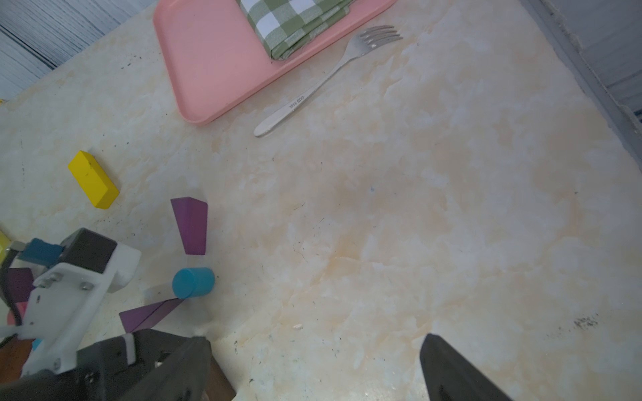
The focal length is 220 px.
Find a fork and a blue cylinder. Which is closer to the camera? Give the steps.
Fork: at (380, 35), depth ≈ 24.8 cm
Blue cylinder: at (192, 283), depth ≈ 22.4 cm
Depths: 22.4 < 24.8
Answer: blue cylinder
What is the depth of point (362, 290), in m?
0.21
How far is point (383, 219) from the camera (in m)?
0.22
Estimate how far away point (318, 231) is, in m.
0.23
